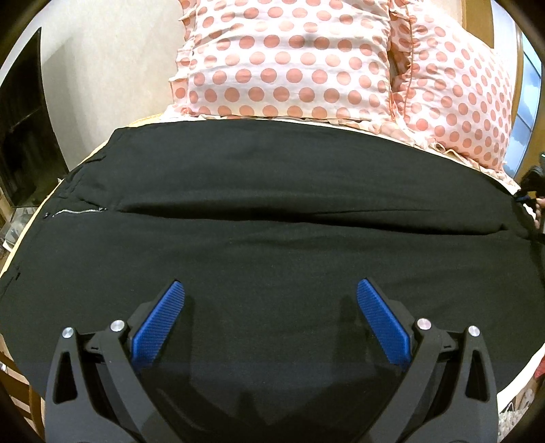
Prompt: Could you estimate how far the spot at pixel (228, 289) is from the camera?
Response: Approx. 11.9cm.

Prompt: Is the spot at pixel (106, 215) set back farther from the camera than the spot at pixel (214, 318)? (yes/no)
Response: Yes.

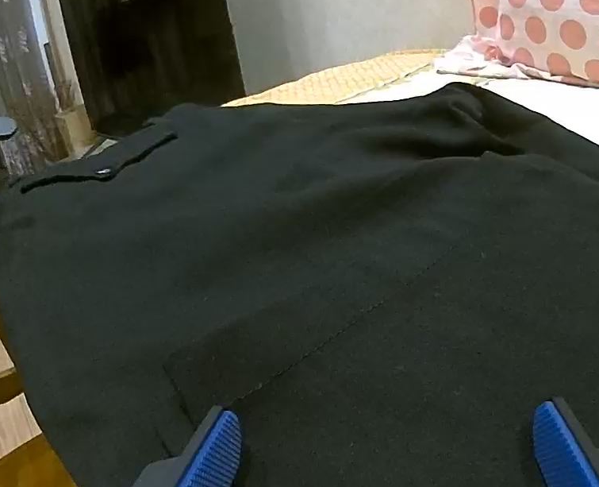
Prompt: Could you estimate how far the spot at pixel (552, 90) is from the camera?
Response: Approx. 37.7cm.

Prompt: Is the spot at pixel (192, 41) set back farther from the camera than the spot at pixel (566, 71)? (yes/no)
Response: Yes.

